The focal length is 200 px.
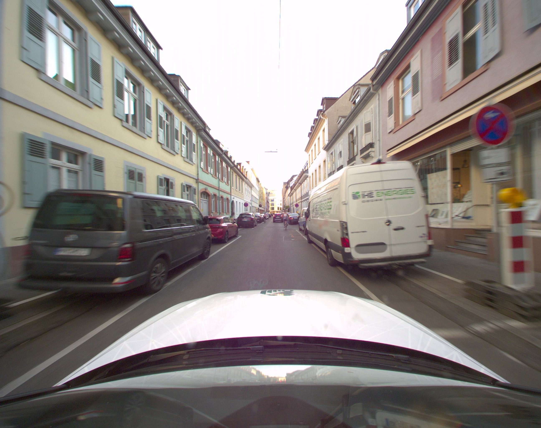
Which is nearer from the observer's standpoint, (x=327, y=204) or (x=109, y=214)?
(x=109, y=214)

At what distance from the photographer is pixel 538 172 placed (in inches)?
192

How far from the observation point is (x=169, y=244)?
14.4 ft

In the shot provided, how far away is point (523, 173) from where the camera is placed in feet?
17.7

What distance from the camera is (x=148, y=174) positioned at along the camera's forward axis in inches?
378

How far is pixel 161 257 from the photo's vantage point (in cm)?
425

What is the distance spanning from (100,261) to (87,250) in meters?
0.25

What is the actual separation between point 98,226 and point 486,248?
8701mm

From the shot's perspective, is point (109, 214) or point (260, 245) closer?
point (109, 214)

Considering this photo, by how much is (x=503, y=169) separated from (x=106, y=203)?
6237mm

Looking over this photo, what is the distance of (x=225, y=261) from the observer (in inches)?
259

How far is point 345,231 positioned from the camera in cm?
450

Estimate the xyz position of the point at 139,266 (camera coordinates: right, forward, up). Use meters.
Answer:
(-2.33, 3.49, -0.91)

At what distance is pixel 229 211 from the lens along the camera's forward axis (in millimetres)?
25776

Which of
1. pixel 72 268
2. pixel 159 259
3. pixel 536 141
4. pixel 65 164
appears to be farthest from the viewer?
pixel 65 164

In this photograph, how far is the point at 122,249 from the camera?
3330 mm

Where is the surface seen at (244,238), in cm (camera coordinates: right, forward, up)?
(-187, 1278, -158)

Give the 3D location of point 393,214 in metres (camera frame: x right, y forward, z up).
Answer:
(2.60, 4.40, -0.03)

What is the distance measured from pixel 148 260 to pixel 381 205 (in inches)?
188

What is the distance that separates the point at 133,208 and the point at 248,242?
298 inches

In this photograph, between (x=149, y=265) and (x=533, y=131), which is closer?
(x=149, y=265)

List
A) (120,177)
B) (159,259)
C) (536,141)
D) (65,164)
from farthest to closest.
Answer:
(120,177) → (65,164) → (536,141) → (159,259)

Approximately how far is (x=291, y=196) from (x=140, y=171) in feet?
216
